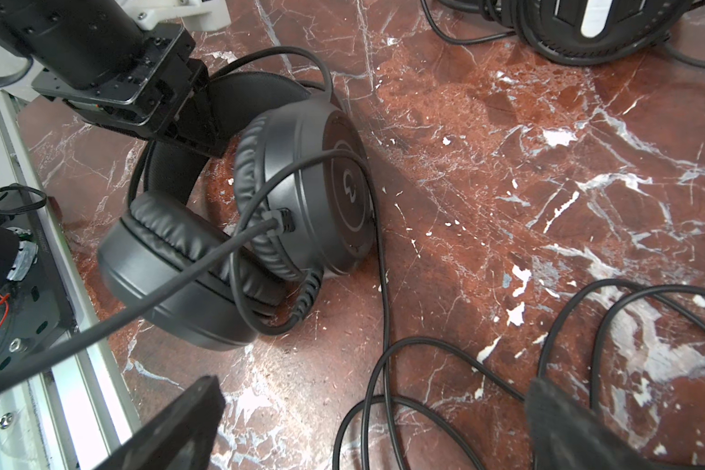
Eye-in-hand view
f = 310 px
[request] Of the smooth earcup @ 161,237 and the headphones @ 290,122, how many sit further right in the photo than the headphones @ 290,122: none or one?
[reply] none
[request] If arms enter from the left and right edges of the photo and the nearer arm always does the grasp, should the right arm take the smooth earcup @ 161,237?
[reply] no
